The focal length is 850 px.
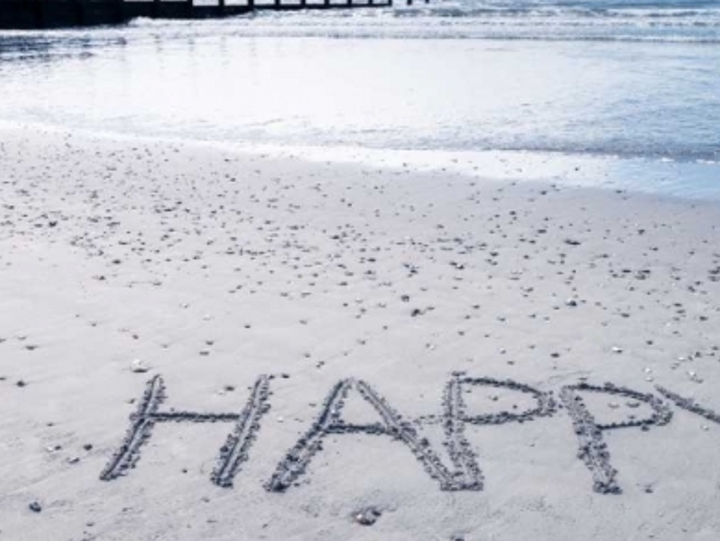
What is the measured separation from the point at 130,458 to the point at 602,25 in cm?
3991

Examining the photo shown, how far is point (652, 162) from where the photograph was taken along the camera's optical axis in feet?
35.0

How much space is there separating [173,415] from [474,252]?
10.9ft

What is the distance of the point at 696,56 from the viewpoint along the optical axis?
23657mm

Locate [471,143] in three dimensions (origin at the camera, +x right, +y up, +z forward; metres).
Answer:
(1.62, 1.85, 12.16)

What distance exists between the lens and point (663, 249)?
7.10m

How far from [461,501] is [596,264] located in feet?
11.4

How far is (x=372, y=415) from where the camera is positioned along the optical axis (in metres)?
4.44

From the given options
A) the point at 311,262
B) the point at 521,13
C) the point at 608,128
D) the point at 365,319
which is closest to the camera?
the point at 365,319

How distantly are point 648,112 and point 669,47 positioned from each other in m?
14.5

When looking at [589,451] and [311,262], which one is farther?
[311,262]

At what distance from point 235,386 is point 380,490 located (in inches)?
48.6

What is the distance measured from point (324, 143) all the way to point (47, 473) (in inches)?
344

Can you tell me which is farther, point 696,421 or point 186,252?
point 186,252

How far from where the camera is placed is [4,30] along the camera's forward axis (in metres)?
41.9

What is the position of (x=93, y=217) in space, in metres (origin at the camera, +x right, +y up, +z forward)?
(-2.50, 0.51, 8.13)

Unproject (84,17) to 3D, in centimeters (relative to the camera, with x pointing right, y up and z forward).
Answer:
(-1515, 1392, 4639)

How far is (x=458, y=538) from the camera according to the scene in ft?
11.5

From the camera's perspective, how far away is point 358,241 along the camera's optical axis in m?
7.38

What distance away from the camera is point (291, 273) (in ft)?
21.5

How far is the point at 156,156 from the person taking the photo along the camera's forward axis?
442 inches

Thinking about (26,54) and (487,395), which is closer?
(487,395)

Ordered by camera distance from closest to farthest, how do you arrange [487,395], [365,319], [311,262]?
[487,395] < [365,319] < [311,262]
